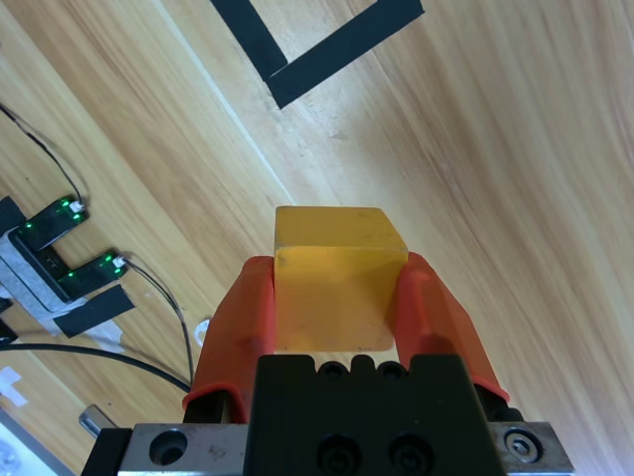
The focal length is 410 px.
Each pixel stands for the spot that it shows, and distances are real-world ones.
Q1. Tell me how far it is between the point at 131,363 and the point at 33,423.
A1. The distance is about 17.6 cm.

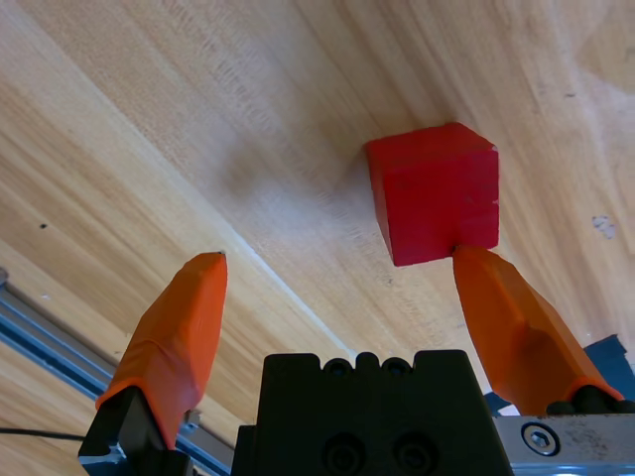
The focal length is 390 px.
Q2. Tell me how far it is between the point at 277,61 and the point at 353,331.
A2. The distance is about 14.3 cm.

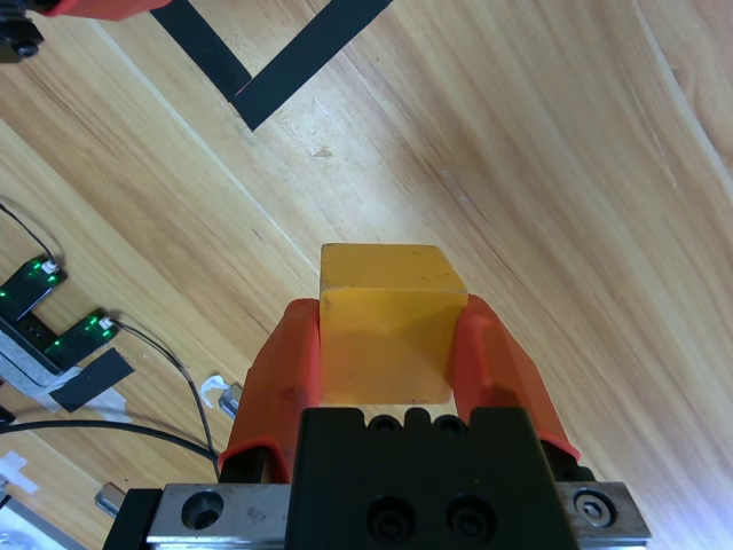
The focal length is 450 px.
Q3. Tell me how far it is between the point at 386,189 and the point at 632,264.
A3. The distance is about 15.3 cm.

